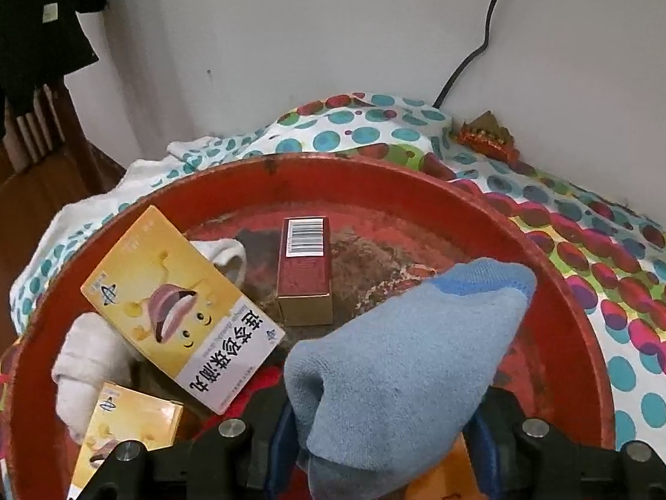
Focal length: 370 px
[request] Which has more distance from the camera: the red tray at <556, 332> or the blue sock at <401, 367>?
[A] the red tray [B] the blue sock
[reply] A
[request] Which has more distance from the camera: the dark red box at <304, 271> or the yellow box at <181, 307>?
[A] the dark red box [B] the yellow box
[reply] A
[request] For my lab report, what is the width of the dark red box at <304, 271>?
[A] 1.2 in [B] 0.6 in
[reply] A
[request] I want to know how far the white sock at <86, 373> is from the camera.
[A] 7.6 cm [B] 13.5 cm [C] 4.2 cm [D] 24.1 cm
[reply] B
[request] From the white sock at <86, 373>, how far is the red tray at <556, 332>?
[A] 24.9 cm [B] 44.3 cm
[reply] A
